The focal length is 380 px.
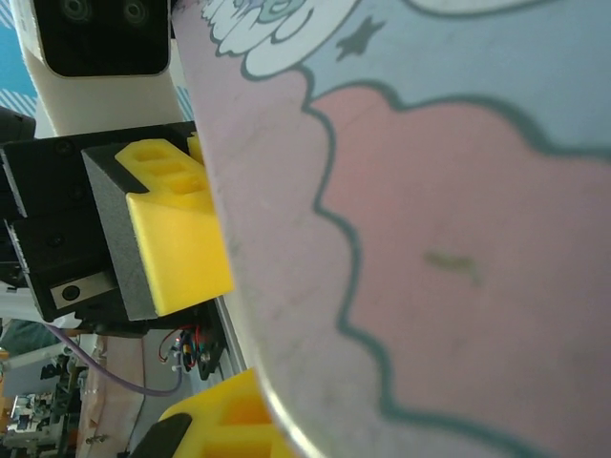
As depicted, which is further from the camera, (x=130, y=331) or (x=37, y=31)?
(x=130, y=331)

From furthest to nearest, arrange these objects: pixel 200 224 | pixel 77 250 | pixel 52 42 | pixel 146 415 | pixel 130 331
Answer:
pixel 146 415 → pixel 130 331 → pixel 77 250 → pixel 52 42 → pixel 200 224

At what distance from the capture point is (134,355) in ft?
2.559

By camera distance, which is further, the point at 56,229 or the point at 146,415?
the point at 146,415

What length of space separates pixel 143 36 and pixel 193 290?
9.4cm

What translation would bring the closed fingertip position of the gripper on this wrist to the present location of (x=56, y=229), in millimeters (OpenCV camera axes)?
(-86, -35, 36)

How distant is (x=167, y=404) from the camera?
59.1cm

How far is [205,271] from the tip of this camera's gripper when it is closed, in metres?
0.036

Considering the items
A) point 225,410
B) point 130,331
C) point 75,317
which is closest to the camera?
point 225,410

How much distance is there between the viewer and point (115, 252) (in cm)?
11.5

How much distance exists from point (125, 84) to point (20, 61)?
0.581 m

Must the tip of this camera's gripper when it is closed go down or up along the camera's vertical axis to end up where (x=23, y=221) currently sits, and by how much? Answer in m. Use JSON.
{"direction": "up", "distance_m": 0.038}

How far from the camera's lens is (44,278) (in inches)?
5.35

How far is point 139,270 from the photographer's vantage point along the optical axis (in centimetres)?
10.2

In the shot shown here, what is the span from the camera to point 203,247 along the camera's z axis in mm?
94

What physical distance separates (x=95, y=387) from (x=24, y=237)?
2.319 feet

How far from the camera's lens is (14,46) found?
0.543m

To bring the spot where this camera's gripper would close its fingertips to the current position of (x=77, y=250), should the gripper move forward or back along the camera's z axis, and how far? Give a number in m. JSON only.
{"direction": "forward", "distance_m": 0.042}

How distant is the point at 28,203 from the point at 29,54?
5.0 centimetres

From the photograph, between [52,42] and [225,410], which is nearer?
[225,410]

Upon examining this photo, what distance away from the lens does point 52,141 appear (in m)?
0.122

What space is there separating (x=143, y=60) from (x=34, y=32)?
0.107ft

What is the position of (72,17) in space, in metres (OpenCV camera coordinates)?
(-0.071, -0.066, 0.115)

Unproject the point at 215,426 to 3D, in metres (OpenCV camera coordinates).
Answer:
(-0.014, 0.032, 0.061)

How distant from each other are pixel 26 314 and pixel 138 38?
365 mm

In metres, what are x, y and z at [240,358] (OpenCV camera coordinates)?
(-0.064, 0.134, 0.391)

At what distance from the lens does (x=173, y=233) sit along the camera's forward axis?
9.3 centimetres
